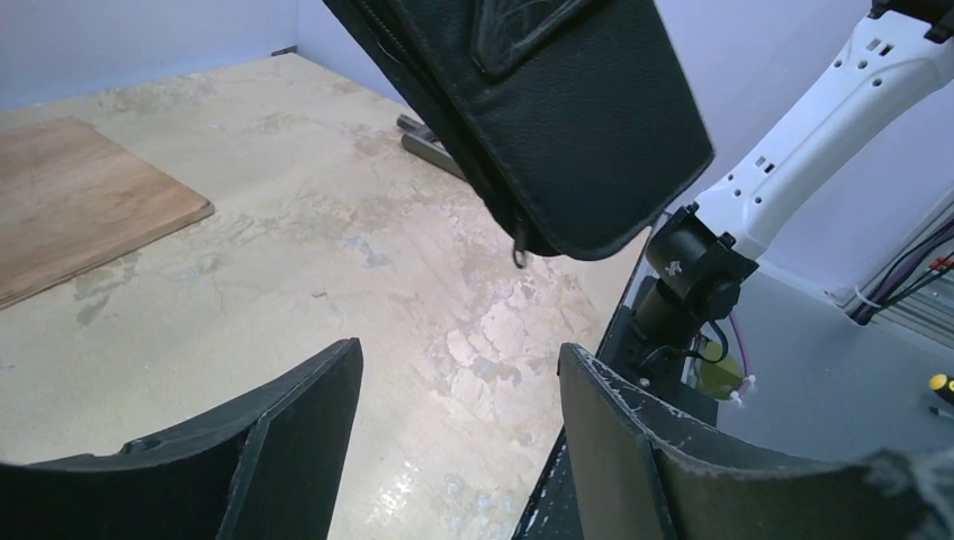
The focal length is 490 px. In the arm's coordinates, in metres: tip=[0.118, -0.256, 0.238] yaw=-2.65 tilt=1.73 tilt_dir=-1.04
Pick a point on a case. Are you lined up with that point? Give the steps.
Case: pixel (564, 113)
Spot straight below the gripper: below the image
Offset right in the image ~ 0.025 m
Offset up in the image ~ 0.074 m
Image right, in the arm's axes = (cos(yaw), sin(yaw)) = (cos(-2.65), sin(-2.65)) = (-0.882, -0.472)
Image up, in the arm's axes = (-sin(yaw), cos(yaw)) = (0.472, -0.882)
Move = offset right * image right + offset up * image up = 0.025 * (-0.882, -0.472) + 0.074 * (0.472, -0.882) = (0.013, -0.077) m
New position = tip + move = (0.118, -0.256) + (0.013, -0.077) = (0.131, -0.333) m
Length of the move = sqrt(0.013**2 + (-0.077)**2) = 0.078 m
Lined up (within 0.02 m)? 0.078 >= 0.02, so no
